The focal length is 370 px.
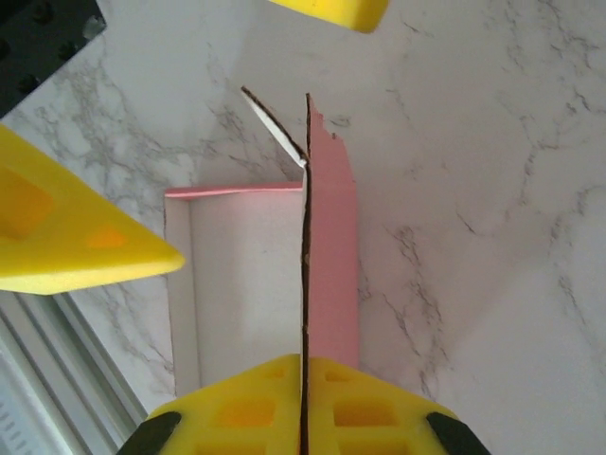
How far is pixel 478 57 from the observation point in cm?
22.4

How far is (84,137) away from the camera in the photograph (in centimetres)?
31.0

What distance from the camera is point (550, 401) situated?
0.747ft

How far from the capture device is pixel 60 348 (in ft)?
1.111

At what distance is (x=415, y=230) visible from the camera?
24.2 centimetres

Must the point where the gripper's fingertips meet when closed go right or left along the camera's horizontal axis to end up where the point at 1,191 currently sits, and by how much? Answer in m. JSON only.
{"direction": "left", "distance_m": 0.052}

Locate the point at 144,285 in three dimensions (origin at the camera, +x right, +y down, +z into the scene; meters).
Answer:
(-0.130, 0.045, 0.306)

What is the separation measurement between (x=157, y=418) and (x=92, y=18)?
118 mm

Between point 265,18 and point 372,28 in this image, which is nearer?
point 372,28

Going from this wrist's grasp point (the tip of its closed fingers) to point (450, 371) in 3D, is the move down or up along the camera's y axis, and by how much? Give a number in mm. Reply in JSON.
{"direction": "down", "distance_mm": 56}

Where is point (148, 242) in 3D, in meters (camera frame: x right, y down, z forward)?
(-0.030, 0.002, 0.073)

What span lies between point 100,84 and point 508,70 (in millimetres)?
300

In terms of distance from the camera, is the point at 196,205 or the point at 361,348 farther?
the point at 196,205

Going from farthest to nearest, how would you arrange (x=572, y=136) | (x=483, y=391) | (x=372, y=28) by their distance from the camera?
1. (x=483, y=391)
2. (x=572, y=136)
3. (x=372, y=28)

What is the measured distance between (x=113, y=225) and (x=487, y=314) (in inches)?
9.06

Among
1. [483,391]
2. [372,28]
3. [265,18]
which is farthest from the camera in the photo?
[265,18]

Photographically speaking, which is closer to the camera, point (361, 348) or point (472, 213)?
point (472, 213)

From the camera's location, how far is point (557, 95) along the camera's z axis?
0.214 m

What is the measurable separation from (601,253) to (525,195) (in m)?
0.053

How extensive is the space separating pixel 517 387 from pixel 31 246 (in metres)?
0.266

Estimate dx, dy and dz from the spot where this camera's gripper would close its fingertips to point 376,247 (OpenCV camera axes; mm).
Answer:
(49, -24, 157)

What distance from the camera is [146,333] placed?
0.309 metres

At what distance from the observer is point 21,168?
0.063m

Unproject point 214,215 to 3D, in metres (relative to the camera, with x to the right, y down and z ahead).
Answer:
(-0.067, -0.011, 0.282)

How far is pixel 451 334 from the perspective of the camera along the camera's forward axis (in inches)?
9.49

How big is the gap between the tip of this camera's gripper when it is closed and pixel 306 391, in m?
0.024
